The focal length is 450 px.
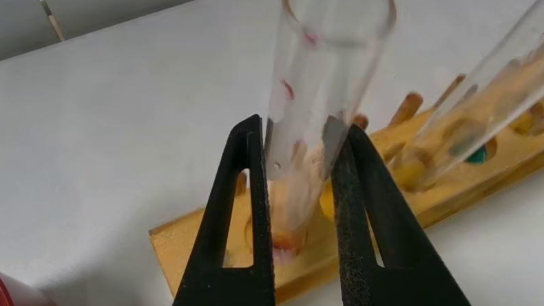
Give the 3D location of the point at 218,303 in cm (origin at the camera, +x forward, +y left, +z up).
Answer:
(7.5, 0.9, -2.5)

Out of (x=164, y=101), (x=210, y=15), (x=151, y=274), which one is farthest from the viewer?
(x=210, y=15)

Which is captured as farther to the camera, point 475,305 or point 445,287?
point 475,305

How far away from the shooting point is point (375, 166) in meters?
0.108

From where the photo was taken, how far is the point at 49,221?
24.7 centimetres

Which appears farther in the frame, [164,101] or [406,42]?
[406,42]

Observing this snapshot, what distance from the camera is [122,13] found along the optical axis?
1.061 feet

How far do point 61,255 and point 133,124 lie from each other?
0.089 meters

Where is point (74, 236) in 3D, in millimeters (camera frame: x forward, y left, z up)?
(244, 110, -47)

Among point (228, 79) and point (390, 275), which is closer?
point (390, 275)

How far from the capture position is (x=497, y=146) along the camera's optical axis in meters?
0.188

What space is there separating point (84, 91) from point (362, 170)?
23.6cm

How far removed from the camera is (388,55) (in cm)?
32.2

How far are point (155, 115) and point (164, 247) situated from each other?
0.481 feet

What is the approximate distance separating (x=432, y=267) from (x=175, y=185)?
20.3cm

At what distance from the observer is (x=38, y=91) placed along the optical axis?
11.28 inches

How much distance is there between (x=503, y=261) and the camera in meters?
0.257

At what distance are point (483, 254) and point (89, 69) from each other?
0.275m

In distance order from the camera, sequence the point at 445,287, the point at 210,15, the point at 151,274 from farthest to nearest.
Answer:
the point at 210,15, the point at 151,274, the point at 445,287

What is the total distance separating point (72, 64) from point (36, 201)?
100mm

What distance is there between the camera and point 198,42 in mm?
315

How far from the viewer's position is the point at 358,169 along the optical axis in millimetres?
111

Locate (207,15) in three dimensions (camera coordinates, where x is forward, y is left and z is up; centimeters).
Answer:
(32.8, 4.8, 10.3)
